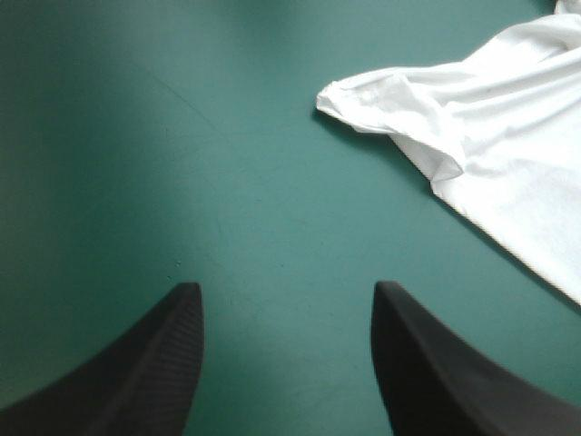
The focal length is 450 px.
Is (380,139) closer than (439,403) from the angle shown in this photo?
No

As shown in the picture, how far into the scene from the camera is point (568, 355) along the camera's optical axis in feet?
1.269

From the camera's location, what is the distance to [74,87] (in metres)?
0.431

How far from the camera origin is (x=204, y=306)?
37.1 cm

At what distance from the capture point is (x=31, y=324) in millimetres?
352

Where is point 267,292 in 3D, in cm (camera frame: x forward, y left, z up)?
(38.0, 1.7, -8.2)

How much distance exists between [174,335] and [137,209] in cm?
32.0

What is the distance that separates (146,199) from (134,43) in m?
0.170

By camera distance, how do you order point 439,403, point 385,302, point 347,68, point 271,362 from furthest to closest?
point 347,68 > point 271,362 > point 385,302 > point 439,403

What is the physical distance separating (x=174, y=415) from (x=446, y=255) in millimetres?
354

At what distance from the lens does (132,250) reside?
1.250 ft

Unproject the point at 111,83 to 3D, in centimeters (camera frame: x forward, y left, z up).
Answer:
(43.7, 17.0, 10.9)

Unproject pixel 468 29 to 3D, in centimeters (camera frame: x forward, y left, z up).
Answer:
(50.7, -20.3, 18.6)

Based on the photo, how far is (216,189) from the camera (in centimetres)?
40.8

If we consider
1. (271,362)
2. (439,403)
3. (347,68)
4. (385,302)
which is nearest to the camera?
(439,403)

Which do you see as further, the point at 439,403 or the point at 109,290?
the point at 109,290

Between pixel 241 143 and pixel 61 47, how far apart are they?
20.3 cm

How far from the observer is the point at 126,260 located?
377mm

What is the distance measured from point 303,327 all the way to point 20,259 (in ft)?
0.780

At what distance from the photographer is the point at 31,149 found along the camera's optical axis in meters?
0.405

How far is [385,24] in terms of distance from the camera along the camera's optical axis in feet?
1.636

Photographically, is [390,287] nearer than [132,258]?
Yes

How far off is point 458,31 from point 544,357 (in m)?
0.344
